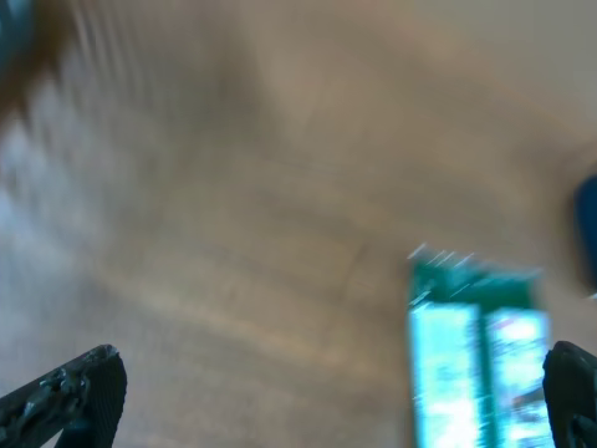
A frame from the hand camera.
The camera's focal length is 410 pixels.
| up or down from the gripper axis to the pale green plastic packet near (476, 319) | down |
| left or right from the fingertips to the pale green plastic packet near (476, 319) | right |
